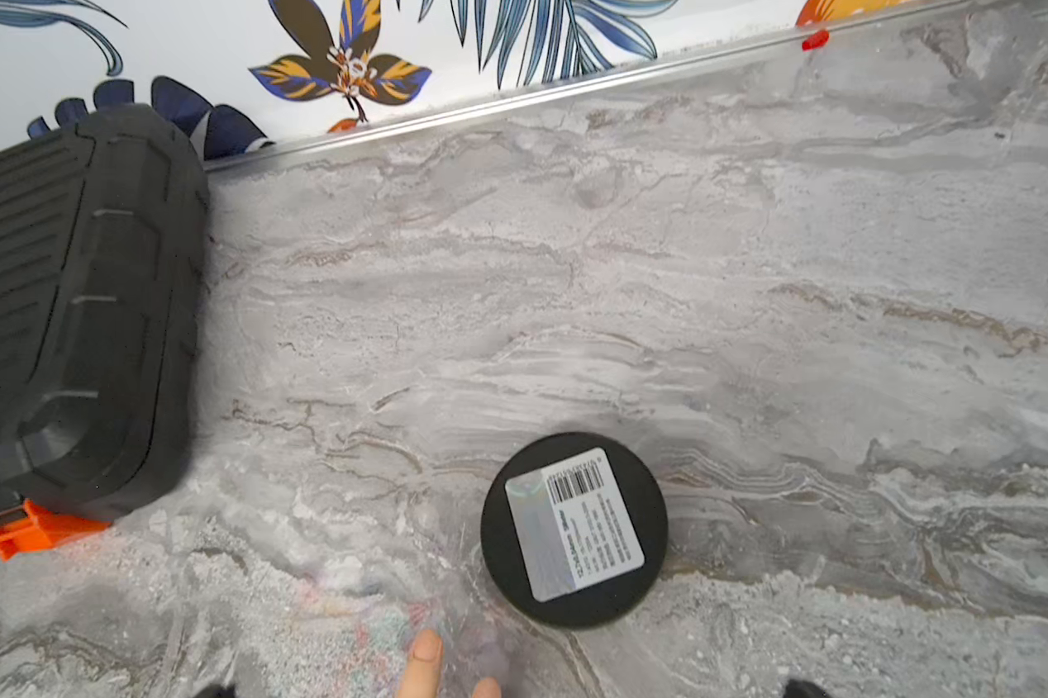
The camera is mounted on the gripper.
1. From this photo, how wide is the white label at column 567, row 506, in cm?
Best guess: 4.9cm.
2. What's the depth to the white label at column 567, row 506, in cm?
Close to 25.3cm.
